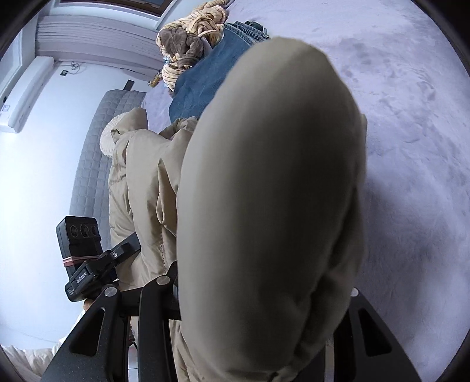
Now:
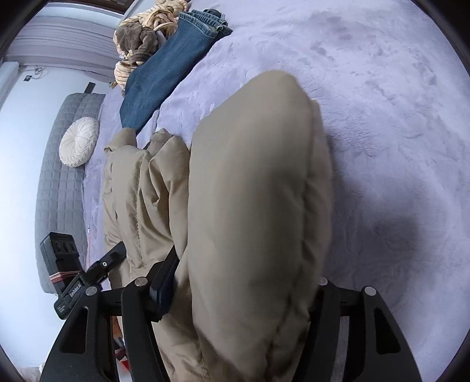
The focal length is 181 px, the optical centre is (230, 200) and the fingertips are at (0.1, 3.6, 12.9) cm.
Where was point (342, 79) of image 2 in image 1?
[363, 98]
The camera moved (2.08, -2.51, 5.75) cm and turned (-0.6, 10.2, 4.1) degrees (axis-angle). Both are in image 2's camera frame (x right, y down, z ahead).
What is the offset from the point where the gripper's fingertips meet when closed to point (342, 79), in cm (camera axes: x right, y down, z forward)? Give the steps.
Same point in image 1: (363, 98)
Lens distortion: too large to triangulate
Depth ≈ 10.9 cm
Right of the camera ≈ 9.9 cm
Down from the camera ≈ -10.7 cm
Offset = (right, down, depth) - fingertips = (9.9, -10.7, 10.9) - (0.1, 3.6, 12.9) = (9.8, -14.3, -2.0) cm
Between the fingers? no
